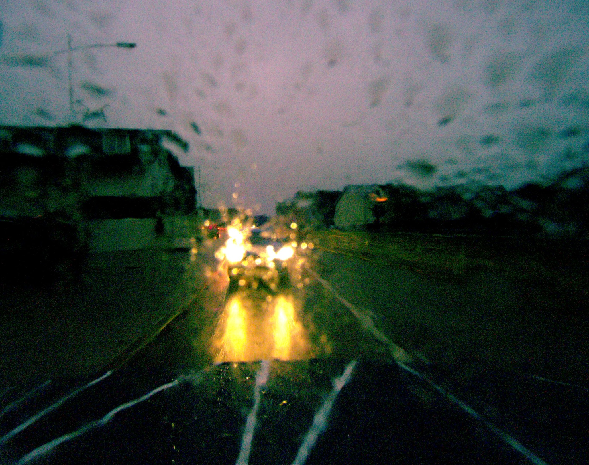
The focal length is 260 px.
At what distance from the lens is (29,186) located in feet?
56.3

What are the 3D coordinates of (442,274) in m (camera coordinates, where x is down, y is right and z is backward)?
(1.28, 4.47, -8.57)

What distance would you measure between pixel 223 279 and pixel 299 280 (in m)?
2.53

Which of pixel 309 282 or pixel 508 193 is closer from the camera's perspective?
pixel 309 282

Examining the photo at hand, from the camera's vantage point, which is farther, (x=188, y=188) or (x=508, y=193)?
(x=508, y=193)

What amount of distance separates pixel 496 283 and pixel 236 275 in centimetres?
653

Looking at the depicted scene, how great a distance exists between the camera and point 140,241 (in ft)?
53.3

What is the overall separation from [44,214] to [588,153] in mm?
34124

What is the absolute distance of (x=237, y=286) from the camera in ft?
23.3

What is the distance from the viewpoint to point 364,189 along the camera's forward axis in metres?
51.0

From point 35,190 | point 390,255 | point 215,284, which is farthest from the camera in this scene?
point 35,190

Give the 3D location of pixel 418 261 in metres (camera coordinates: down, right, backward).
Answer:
(1.05, 4.44, -10.07)

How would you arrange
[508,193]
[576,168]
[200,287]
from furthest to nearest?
[508,193], [576,168], [200,287]

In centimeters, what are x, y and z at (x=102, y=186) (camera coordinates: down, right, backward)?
(-349, -1459, -1828)

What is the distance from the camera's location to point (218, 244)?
25.2 metres

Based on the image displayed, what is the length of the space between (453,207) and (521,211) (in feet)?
67.5

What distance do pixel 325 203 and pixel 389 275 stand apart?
57.1 meters

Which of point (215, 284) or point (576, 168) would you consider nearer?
point (215, 284)

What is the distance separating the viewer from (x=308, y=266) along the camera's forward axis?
1090cm

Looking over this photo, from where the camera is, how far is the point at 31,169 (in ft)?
56.3

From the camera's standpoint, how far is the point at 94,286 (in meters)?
6.92

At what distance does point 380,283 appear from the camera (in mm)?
8180

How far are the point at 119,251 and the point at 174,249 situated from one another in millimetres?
3618
